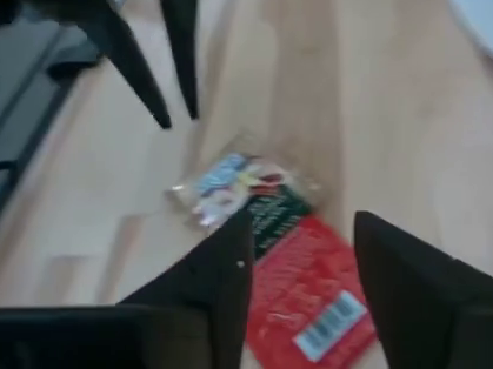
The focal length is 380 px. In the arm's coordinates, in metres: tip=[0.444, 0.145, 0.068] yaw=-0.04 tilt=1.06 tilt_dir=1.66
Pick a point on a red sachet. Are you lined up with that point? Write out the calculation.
Red sachet: at (311, 331)
Where the gripper would land if lowered straight down: (329, 309)
Error right in the image: about -0.009 m
Error up in the image: about -0.008 m
Image right, in the arm's axes = (cos(yaw), sin(yaw)) = (cos(-0.04), sin(-0.04)) = (0.999, -0.040)
Image up, in the arm's axes = (-sin(yaw), cos(yaw)) = (0.040, 0.999)
Move = error right * image right + error up * image up = -0.009 * (0.999, -0.040) + (-0.008) * (0.040, 0.999) = (-0.009, -0.008) m
Target = tip + move = (0.444, 0.145) + (-0.009, -0.008) = (0.435, 0.137) m
Length of the move = sqrt((-0.009)^2 + (-0.008)^2) = 0.012 m
Lined up (within 0.02 m)? 0.012 < 0.02, so yes
